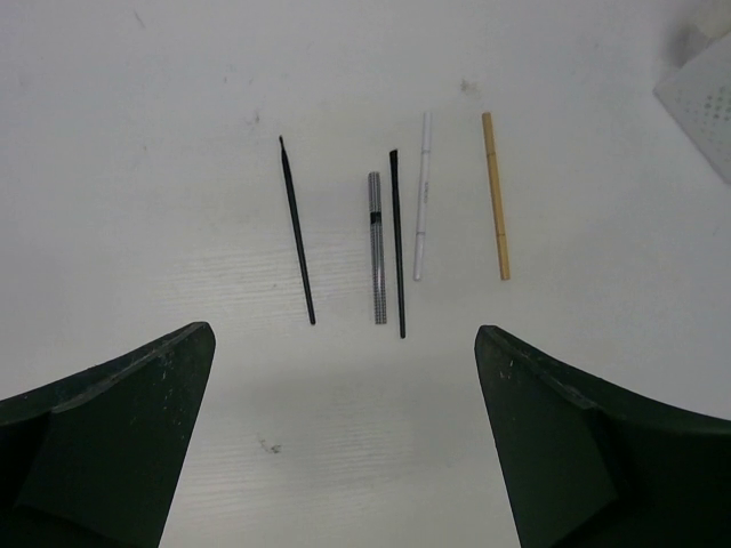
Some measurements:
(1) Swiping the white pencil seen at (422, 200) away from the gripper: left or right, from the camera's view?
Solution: Right.
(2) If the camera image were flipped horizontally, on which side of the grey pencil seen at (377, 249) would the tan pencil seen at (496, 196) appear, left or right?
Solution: Left.
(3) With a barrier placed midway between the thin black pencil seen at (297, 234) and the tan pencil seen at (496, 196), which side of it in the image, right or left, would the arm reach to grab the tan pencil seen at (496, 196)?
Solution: Right.
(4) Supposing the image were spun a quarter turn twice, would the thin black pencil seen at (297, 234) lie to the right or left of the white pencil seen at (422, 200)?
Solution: Right.
